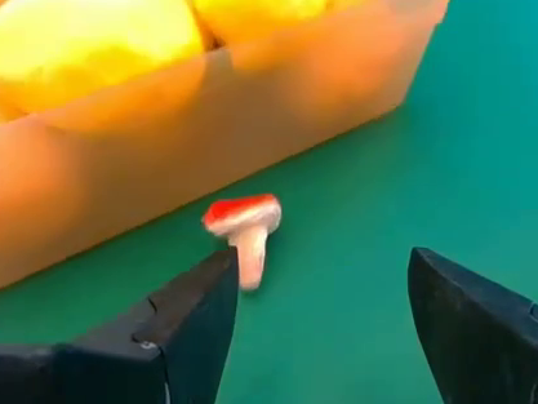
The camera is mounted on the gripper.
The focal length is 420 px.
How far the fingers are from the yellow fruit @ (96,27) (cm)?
9.2
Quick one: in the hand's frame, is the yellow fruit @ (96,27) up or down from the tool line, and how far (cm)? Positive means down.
-6.1
